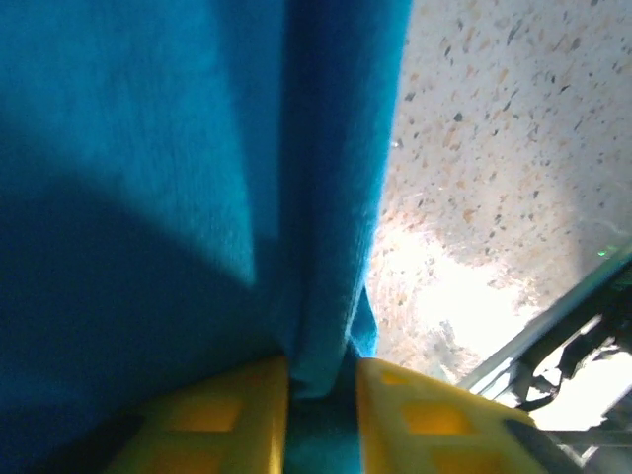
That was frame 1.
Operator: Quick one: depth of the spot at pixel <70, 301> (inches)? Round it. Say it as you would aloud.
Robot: Two inches
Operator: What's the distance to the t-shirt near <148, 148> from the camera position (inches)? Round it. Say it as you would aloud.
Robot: Two inches
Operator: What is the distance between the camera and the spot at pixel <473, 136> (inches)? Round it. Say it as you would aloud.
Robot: Four inches
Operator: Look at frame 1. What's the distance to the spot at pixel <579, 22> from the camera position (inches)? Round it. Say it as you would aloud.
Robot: Four inches
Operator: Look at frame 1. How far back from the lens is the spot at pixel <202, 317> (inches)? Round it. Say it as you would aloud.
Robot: Three inches
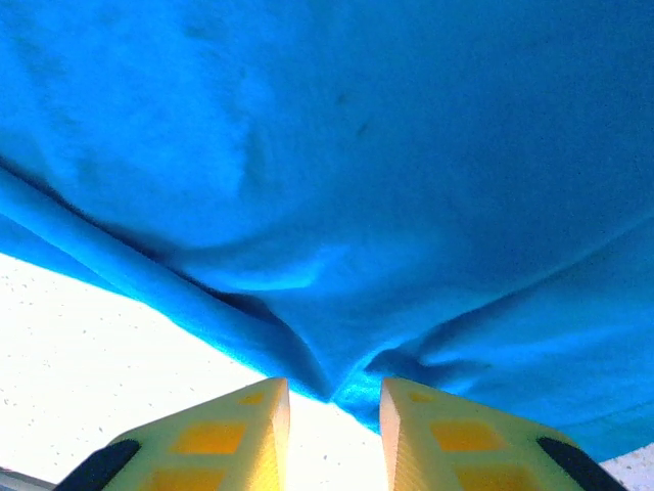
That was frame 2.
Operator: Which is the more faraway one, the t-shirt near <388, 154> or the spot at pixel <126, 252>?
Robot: The spot at pixel <126, 252>
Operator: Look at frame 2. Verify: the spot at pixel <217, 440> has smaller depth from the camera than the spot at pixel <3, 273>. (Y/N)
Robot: Y
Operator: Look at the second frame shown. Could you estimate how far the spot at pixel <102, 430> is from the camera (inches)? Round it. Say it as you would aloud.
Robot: Ten inches
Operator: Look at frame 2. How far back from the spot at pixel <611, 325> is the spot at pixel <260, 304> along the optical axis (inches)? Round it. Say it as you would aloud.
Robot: Two inches
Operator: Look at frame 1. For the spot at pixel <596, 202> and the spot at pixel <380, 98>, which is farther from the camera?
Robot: The spot at pixel <596, 202>
